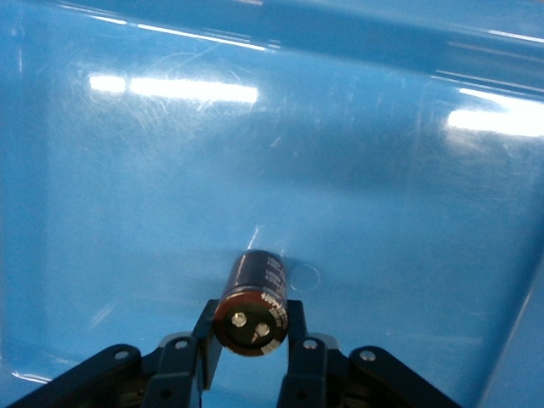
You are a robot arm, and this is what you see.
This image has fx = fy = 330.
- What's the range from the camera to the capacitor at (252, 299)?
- That's 127 millimetres.
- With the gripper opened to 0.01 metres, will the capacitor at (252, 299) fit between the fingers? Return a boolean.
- false
